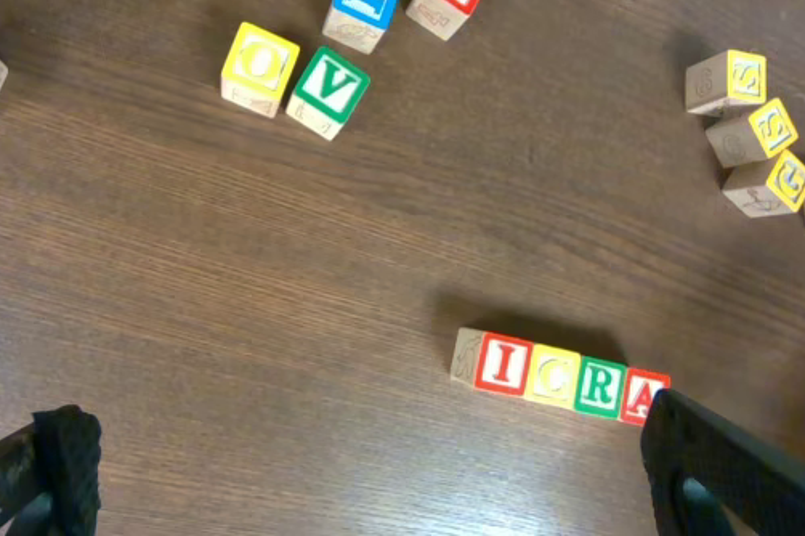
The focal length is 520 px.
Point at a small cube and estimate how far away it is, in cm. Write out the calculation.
Position in the image: (263, 53)
Opposite edges: (227, 58), (288, 81)
Size in pixels = √((288 - 227)² + (81 - 58)²) = 65 px
Real size ≈ 3.1 cm
Depth = focal length × real size / size in pixels = 520 × 3.1 / 65 = 24.8 cm
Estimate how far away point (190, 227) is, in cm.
26.6
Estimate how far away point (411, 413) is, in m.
0.29
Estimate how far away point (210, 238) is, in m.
0.27
